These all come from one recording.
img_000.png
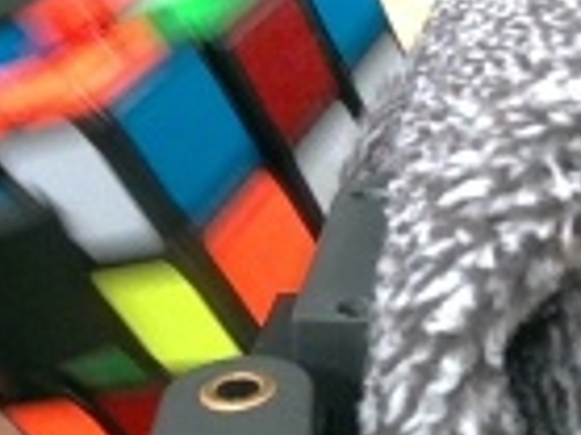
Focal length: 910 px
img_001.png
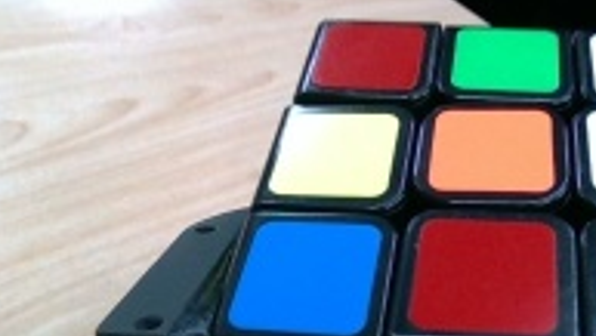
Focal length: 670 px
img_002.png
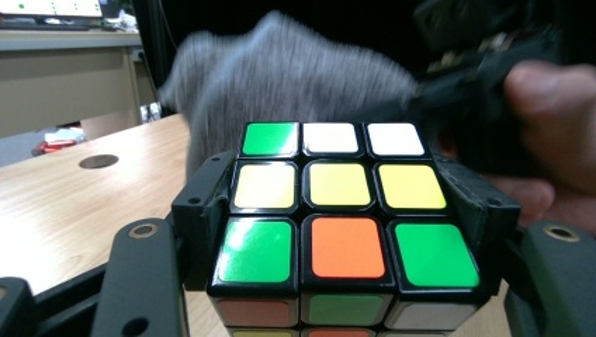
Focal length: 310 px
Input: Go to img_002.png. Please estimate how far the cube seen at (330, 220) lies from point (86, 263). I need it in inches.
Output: 10.7 in
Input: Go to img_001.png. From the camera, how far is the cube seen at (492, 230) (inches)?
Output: 2.8 in
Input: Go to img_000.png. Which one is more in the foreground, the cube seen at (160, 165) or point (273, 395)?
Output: Point (273, 395)
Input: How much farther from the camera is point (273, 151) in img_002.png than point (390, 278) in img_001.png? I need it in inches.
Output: 1.0 in
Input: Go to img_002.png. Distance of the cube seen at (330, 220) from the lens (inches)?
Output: 3.1 in
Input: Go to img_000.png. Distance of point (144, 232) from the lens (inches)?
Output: 4.4 in
